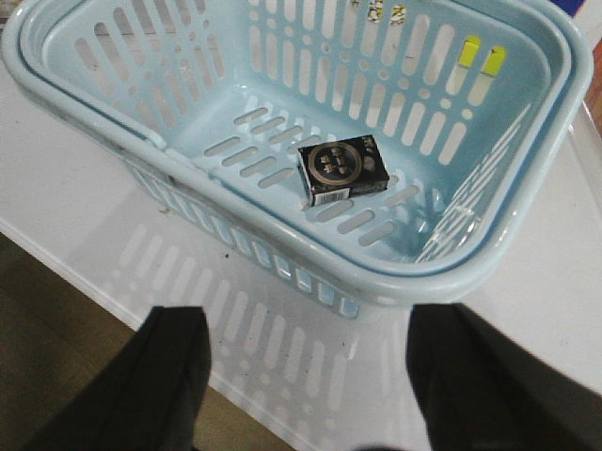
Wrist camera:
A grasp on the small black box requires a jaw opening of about 3 in.
